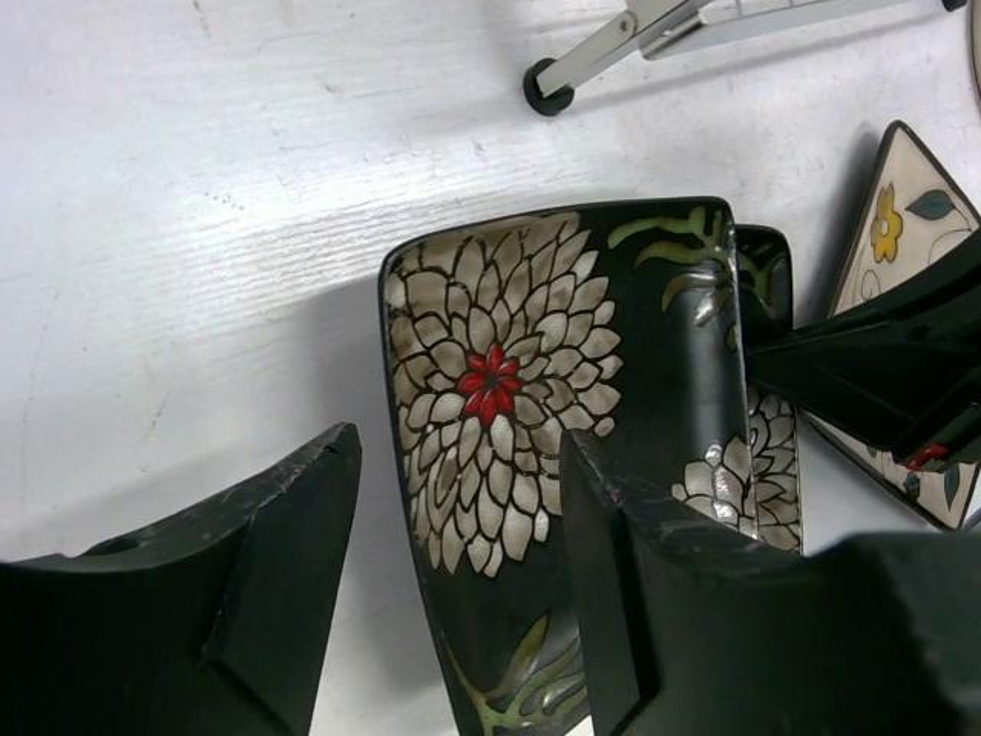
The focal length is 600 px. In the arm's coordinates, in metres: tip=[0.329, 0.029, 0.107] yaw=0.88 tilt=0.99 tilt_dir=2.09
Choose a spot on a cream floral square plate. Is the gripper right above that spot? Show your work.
Cream floral square plate: at (917, 215)
Spot straight below the gripper: (399, 429)
Offset right in the picture ≈ 0.384 m
Offset up in the picture ≈ 0.128 m
Picture right, in the arm's axes = (cos(yaw), sin(yaw)) = (cos(0.88), sin(0.88)) = (0.637, 0.771)
Picture up, in the arm's axes = (-sin(yaw), cos(yaw)) = (-0.771, 0.637)
Move = offset right × picture right + offset up × picture up = 0.384 × (0.637, 0.771) + 0.128 × (-0.771, 0.637) = (0.146, 0.378) m
Goal = tip + move = (0.329, 0.029) + (0.146, 0.378) = (0.475, 0.407) m
Length of the move = √(0.146² + 0.378²) = 0.405 m
Lined up (within 0.02 m)? 0.405 ≥ 0.02, so no
